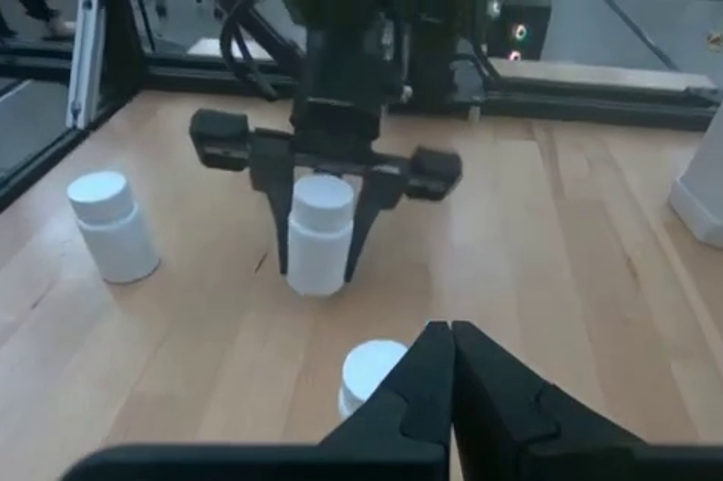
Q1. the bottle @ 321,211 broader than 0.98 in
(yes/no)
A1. Yes

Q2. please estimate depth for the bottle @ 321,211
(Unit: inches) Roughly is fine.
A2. The estimated depth of the bottle @ 321,211 from the camera is 11 in.

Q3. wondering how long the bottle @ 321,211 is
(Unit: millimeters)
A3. The span of the bottle @ 321,211 along its longest direction is 78 mm.

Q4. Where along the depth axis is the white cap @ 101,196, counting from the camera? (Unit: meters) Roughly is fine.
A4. The estimated depth of the white cap @ 101,196 from the camera is 0.31 m.

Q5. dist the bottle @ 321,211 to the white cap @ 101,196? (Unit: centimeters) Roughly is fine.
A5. distance from the bottle @ 321,211 to the white cap @ 101,196 is roughly 15 cm

